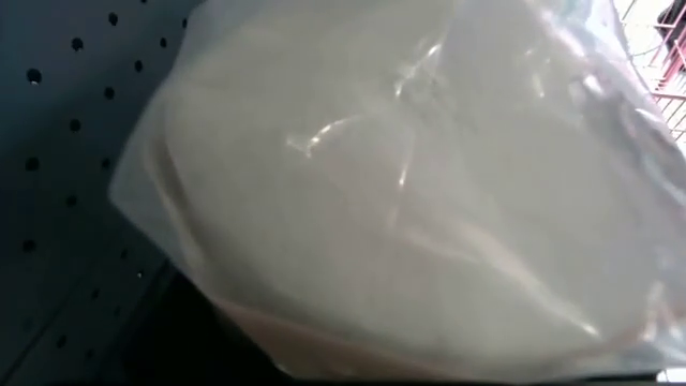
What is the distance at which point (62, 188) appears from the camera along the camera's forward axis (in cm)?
17.8

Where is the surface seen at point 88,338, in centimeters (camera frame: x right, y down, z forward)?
(-14.8, 8.3, 20.5)

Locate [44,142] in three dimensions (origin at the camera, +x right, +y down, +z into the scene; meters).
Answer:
(-0.142, -0.026, 0.168)

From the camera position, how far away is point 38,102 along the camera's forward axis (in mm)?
164

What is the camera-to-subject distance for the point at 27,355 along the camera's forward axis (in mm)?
174

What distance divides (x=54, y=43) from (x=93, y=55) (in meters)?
0.020

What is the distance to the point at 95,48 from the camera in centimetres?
18.7

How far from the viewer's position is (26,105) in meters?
0.159

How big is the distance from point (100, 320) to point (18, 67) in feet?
0.469

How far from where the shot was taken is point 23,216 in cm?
16.2

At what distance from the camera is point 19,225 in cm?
16.1

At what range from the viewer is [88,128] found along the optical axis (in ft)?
0.613

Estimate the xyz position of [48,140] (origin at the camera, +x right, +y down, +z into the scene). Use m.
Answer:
(-0.141, -0.027, 0.169)

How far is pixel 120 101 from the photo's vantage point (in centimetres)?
20.2

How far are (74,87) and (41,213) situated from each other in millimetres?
65
